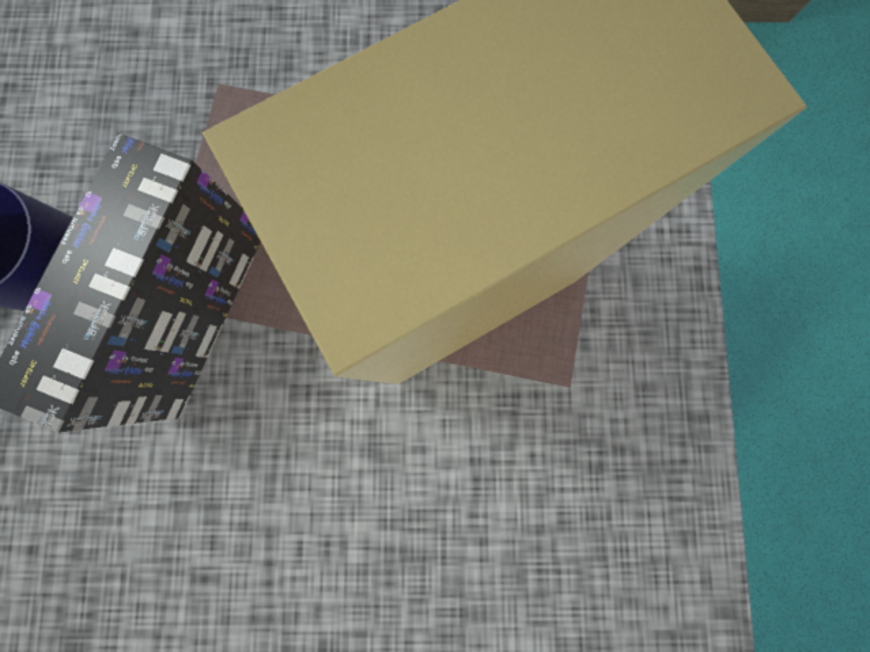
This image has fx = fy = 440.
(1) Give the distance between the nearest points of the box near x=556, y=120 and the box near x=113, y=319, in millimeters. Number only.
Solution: 86
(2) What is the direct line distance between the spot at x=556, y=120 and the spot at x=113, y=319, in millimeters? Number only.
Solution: 257
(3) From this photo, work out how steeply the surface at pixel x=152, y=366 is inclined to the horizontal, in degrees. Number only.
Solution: 90
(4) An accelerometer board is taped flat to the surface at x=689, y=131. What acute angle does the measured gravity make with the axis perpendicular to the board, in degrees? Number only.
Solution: 0
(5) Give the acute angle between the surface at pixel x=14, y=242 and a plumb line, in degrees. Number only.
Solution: 1
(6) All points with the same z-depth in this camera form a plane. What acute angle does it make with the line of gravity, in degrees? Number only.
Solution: 82
